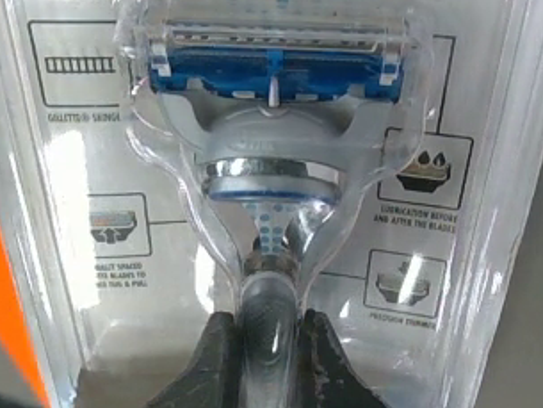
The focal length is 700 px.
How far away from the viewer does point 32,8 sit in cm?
11.4

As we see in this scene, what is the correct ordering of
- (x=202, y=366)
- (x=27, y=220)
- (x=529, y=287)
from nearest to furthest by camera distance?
(x=202, y=366) < (x=27, y=220) < (x=529, y=287)

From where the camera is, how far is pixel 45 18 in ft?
0.378

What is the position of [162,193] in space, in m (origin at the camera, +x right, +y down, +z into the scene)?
(-0.020, -0.002, 0.133)

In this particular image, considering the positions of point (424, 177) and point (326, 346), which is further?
point (424, 177)

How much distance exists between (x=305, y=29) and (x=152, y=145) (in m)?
0.033

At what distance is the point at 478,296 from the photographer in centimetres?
15.5

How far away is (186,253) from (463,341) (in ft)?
0.229

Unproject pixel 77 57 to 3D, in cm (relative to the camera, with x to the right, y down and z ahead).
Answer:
(-3.2, -2.4, 11.8)

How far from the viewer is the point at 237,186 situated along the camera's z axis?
0.388 feet

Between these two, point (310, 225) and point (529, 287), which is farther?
point (529, 287)

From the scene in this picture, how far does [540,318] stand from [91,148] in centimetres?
19.3

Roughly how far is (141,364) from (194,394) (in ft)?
0.193

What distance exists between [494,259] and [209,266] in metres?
0.061

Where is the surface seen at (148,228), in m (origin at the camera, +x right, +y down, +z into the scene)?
(-0.024, 0.005, 0.137)

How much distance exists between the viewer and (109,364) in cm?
15.4

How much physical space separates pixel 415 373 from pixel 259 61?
0.094m

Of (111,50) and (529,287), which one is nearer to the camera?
(111,50)

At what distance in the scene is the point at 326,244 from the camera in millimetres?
128

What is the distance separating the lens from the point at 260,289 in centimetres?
12.5

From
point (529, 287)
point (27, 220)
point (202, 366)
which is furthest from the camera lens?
point (529, 287)

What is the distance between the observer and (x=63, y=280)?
0.473ft

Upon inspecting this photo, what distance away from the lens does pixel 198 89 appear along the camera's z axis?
11.7 centimetres
